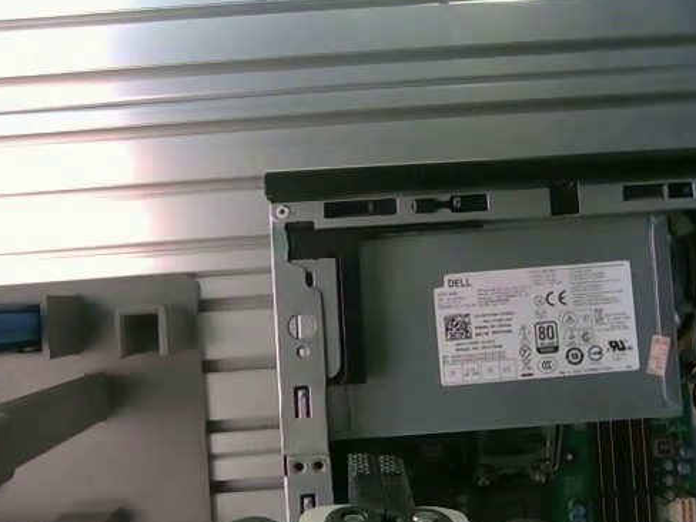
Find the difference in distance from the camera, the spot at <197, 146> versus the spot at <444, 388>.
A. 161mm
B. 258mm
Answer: A
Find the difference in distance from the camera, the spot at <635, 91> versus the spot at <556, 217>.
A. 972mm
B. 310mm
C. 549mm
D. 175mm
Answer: D
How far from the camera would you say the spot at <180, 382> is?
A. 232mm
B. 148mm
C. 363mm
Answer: C
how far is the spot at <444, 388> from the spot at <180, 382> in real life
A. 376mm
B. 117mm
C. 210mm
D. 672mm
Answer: C
